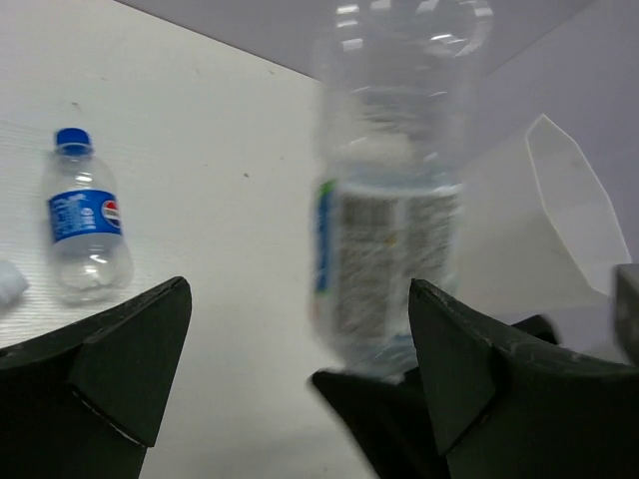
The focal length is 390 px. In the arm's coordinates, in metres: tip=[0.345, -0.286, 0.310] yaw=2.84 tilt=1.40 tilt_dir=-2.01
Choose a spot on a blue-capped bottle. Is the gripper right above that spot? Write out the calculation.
Blue-capped bottle: pixel (90, 258)
Where the gripper would land: (110, 374)
Offset right in the image ≈ -0.043 m
Offset up in the image ≈ 0.100 m
Image right, in the arm's axes = (cos(yaw), sin(yaw)) = (cos(2.84), sin(2.84)) = (-0.955, 0.297)
Image up, in the arm's axes = (-sin(yaw), cos(yaw)) = (-0.297, -0.955)
Move = offset right · image right + offset up · image up = -0.043 · (-0.955, 0.297) + 0.100 · (-0.297, -0.955) = (0.011, -0.108) m
New position = tip + move = (0.345, -0.286) + (0.011, -0.108) = (0.356, -0.394) m
Distance to move = √(0.011² + (-0.108)²) = 0.109 m
Lined up (within 0.02 m)? 0.109 ≥ 0.02, so no
